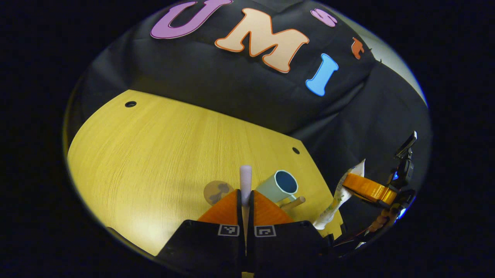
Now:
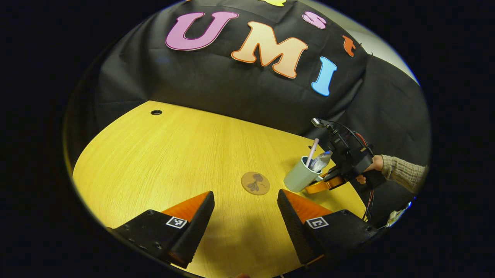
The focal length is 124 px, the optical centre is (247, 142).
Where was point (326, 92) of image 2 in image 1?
[321, 92]
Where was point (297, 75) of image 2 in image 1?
[290, 69]
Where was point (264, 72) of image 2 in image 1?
[252, 63]
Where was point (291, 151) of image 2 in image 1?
[270, 155]
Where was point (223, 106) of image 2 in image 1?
[201, 98]
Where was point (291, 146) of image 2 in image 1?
[273, 147]
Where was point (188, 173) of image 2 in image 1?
[148, 179]
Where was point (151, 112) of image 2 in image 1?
[126, 104]
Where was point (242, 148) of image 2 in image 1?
[213, 150]
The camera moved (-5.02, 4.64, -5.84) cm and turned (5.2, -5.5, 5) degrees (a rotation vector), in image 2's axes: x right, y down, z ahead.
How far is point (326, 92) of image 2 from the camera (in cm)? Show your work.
In image 1: (321, 92)
Lens distortion: too large to triangulate
Depth by eye ≈ 59.9 cm
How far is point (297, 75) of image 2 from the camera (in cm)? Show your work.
In image 1: (290, 69)
Lens distortion: too large to triangulate
Depth by eye ≈ 52.6 cm
